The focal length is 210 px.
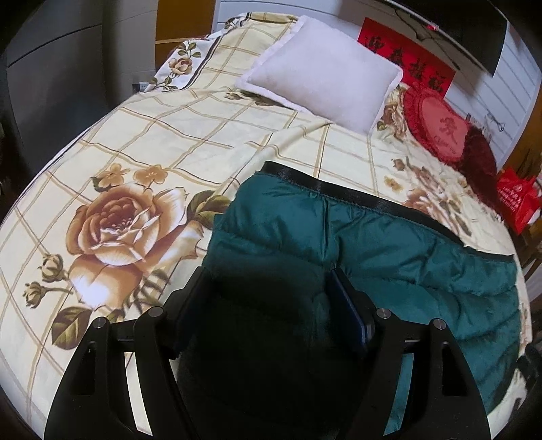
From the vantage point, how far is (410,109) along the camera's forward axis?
0.637 metres

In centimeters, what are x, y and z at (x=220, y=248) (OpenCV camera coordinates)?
(-2.7, 1.5, 11.4)

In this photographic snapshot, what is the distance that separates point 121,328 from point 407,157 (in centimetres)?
58.2

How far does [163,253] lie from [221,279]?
0.117 m

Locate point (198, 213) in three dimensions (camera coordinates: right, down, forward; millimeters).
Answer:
(-74, -9, 215)

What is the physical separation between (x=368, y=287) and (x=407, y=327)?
4.2cm

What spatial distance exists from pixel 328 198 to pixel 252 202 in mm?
43

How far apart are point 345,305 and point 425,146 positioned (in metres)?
0.936

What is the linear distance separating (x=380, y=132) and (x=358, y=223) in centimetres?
64.9

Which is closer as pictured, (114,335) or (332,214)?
(114,335)

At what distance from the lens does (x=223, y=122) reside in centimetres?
36.6

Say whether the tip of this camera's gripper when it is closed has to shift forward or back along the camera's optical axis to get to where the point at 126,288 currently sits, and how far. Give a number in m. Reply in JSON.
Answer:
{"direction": "forward", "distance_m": 0.028}

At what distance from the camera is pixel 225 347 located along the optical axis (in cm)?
8.4

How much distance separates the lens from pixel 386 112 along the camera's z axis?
62.0cm

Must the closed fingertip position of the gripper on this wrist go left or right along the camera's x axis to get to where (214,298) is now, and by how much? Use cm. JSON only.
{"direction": "left", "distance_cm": 2.8}

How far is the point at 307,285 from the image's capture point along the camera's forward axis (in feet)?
0.336

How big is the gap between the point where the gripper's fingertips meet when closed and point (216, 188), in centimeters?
15.7

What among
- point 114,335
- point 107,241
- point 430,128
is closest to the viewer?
point 114,335

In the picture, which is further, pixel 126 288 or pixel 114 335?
pixel 126 288

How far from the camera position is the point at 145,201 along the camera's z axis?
8.79 inches

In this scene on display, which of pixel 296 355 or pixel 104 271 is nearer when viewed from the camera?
pixel 296 355

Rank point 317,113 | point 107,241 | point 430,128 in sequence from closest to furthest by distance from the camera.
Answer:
point 107,241
point 317,113
point 430,128

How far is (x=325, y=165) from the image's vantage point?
331 millimetres

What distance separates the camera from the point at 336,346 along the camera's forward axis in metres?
0.084

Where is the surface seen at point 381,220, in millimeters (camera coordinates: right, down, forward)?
(66, -1, 109)

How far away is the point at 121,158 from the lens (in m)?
0.255

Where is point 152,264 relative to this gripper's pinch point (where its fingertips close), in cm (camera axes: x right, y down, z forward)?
(-11.3, 0.8, 5.0)
